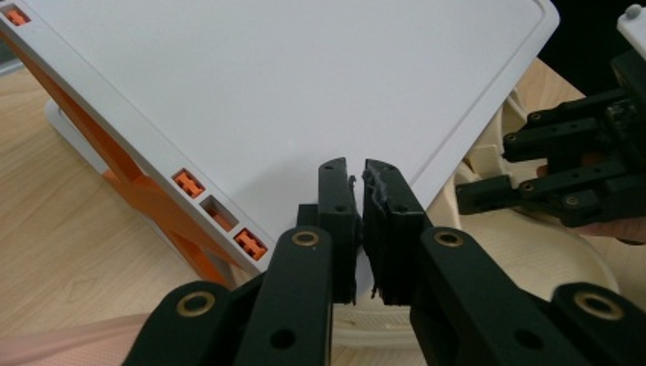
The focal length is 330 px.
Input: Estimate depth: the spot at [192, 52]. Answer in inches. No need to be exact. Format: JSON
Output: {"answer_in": 5}
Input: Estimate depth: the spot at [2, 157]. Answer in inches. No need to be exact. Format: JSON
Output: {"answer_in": 10}
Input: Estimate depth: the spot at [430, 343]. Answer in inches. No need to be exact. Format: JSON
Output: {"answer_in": 3}
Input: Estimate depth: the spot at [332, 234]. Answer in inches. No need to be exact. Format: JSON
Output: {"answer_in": 3}
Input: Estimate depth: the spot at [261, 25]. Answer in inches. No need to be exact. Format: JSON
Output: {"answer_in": 5}
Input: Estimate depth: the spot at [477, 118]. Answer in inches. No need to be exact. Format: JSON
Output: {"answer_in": 6}
